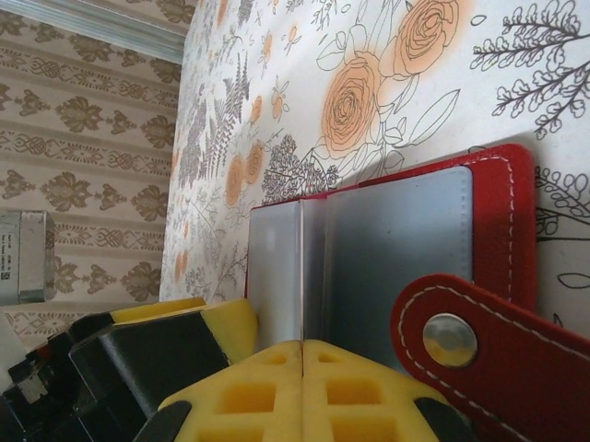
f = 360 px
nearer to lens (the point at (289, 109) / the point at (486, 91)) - The point at (486, 91).
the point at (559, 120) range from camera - 3 inches.
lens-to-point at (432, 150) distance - 4 inches.
